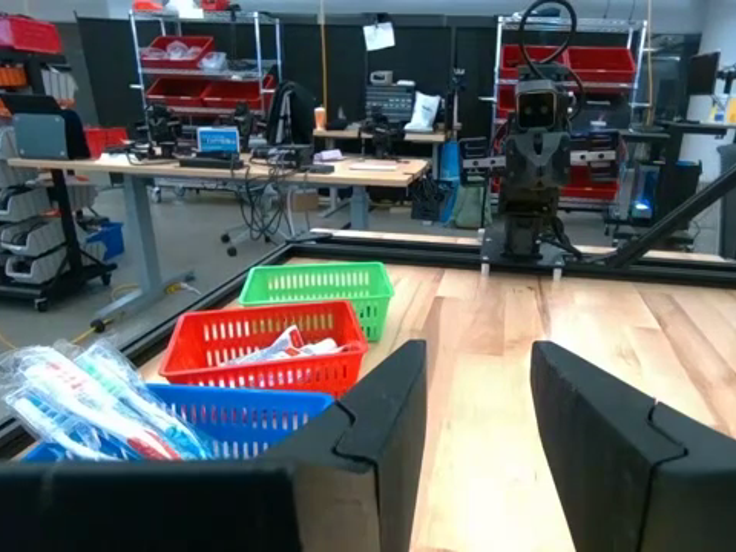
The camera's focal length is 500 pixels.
1. On which side, left or right, of the fingers is the blue basket near column 246, row 419? Tell me briefly.
Looks like left.
2. On which side, left or right, of the fingers is the red basket near column 215, row 335? Tell me briefly.
Looks like left.
3. Along the approach direction, how far must the gripper still advance to reach the red basket near column 215, row 335 (m)? Tell me briefly.
Approx. 0.318 m.
4. Report the distance the blue basket near column 246, row 419 lies ahead of the fingertips along the gripper's heading. Report lengths in m. Answer in a sentence.
I'd say 0.188 m.
